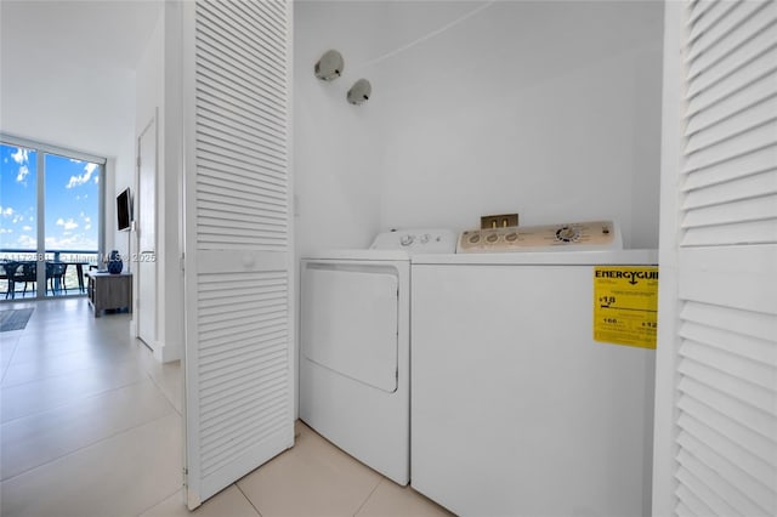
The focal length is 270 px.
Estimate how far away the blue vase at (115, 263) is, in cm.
422.7
